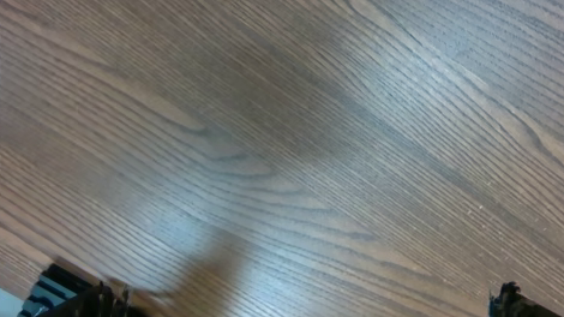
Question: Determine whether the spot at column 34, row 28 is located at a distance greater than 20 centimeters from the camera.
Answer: Yes.

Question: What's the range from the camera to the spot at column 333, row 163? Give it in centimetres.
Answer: 34.5 centimeters.

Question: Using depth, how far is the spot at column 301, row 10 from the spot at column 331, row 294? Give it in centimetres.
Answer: 26.4 centimeters.

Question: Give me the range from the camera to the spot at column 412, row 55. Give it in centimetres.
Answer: 31.5 centimeters.

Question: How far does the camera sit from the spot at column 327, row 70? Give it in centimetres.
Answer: 32.5 centimeters.

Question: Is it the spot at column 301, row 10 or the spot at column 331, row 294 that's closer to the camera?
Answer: The spot at column 301, row 10.

